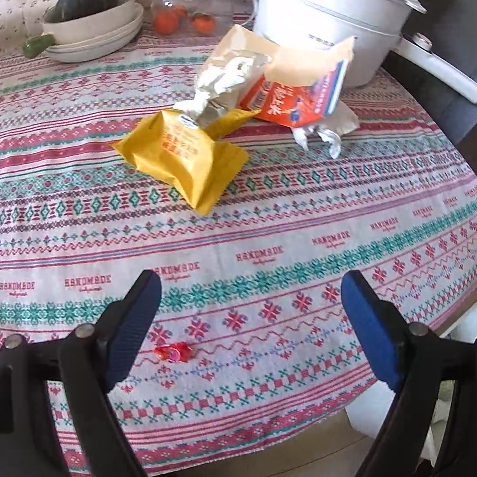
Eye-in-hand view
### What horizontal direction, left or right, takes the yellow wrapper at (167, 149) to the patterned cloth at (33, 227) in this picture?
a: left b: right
a

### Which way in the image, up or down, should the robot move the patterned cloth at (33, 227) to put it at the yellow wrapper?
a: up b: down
a

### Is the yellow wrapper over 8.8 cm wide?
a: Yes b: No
b

